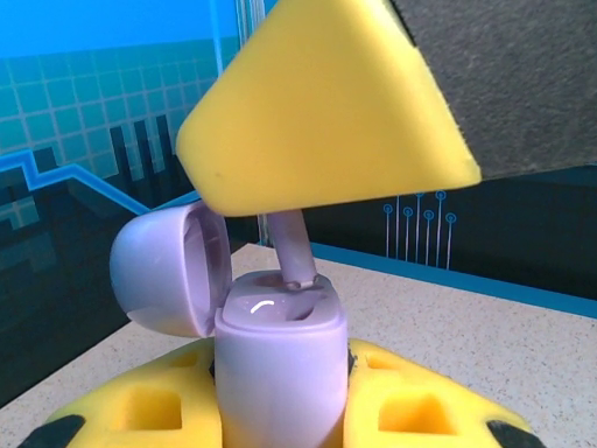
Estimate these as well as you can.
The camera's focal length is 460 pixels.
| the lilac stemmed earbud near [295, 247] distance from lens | 3.1 inches |
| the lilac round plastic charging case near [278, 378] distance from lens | 2.4 inches |
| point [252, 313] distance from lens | 2.6 inches |
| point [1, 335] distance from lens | 21.2 inches |
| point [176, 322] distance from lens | 2.8 inches |
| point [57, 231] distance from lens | 22.8 inches |
